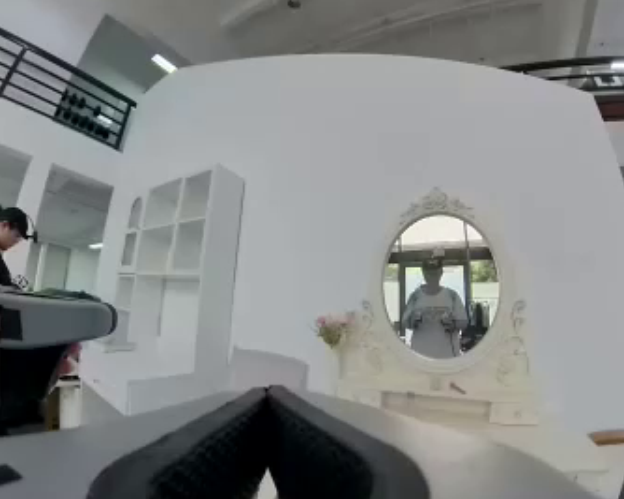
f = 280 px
Question: How far from the camera would you say the surface at (234,236) is?
Answer: Around 1.66 metres

Question: i need the depth for the surface at (451,197)
Answer: Around 1.14 metres

Question: Which is the more distant of the surface at (122,81) and the surface at (283,253)?
Answer: The surface at (122,81)

Question: Tell me how far into the scene the surface at (314,281) sits, measured from the camera.
Answer: Around 1.37 metres

Question: Give me the range from the camera to the surface at (434,176).
Answer: Around 1.20 metres

Question: Distance of the surface at (449,36) from camera < 2 metres? Write 1 for yes and 0 for no.
Answer: 0

